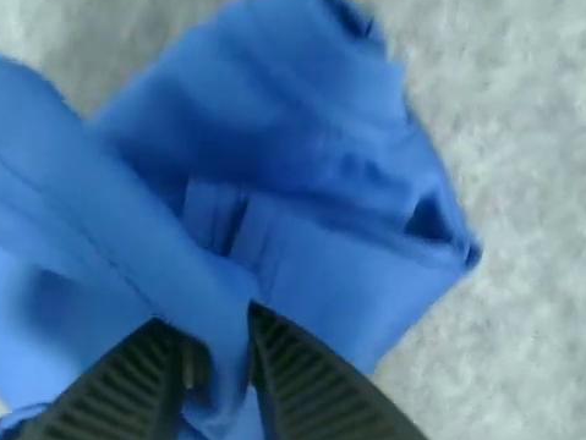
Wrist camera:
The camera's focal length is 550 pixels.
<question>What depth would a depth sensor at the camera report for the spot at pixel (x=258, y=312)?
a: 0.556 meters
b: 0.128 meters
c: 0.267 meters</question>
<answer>b: 0.128 meters</answer>
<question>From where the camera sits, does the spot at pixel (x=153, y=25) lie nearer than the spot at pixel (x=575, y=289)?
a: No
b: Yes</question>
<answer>b: Yes</answer>
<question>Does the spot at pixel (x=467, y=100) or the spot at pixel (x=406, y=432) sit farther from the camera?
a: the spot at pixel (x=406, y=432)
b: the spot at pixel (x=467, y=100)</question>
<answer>b: the spot at pixel (x=467, y=100)</answer>
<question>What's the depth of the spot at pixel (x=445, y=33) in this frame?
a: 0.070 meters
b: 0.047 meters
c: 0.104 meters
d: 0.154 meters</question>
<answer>d: 0.154 meters</answer>
